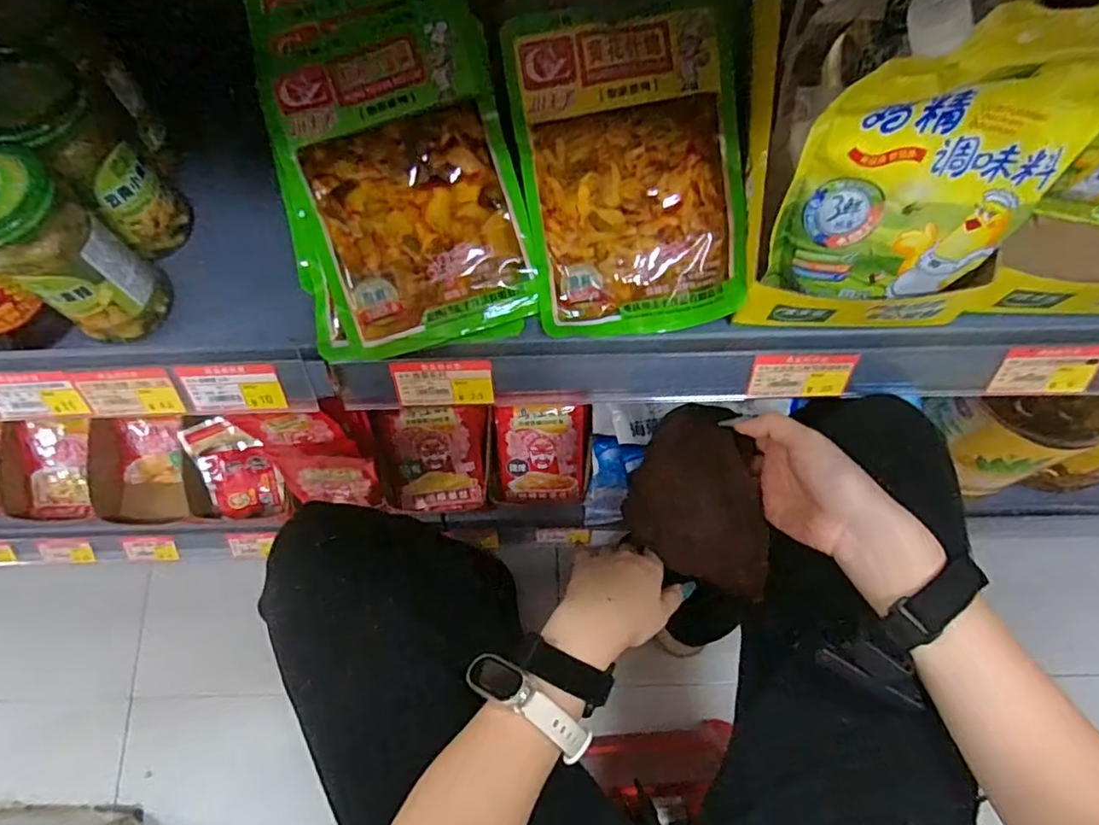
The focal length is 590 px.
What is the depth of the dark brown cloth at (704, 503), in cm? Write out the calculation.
Endpoints: (698, 404), (698, 585)
Physical size ≈ 14.1 cm
Apparent size = 585 - 404 = 181 px
Depth = focal length · physical size / apparent size = 590 · 14.1 / 181 = 46.0 cm
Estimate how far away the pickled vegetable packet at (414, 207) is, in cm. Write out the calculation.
Endpoints: (361, 23), (434, 348)
Physical size ≈ 21.2 cm
Apparent size = √((434 - 361)² + (348 - 23)²) = 333 px
Depth = focal length · physical size / apparent size = 590 · 21.2 / 333 = 37.6 cm
